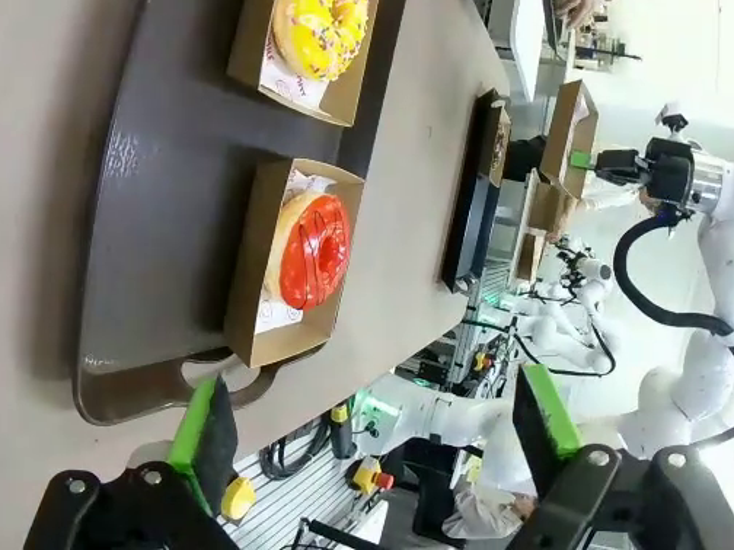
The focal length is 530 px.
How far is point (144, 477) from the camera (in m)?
0.086
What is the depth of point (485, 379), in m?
2.906
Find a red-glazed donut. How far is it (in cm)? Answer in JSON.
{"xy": [310, 250], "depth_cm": 39.4}
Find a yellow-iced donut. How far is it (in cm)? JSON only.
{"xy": [319, 12], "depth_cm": 32.6}
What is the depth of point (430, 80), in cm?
71.3
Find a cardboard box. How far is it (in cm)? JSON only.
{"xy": [340, 102], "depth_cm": 40.6}
